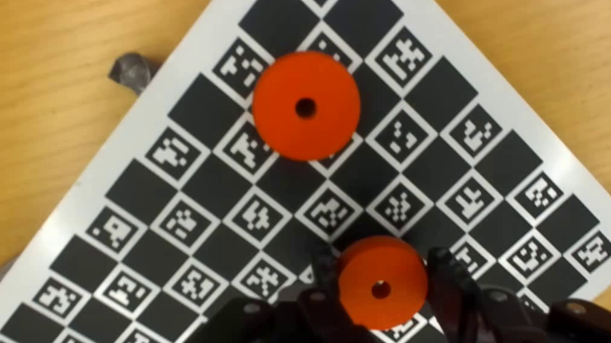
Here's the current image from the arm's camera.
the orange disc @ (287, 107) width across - 36 mm
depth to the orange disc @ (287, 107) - 148 mm
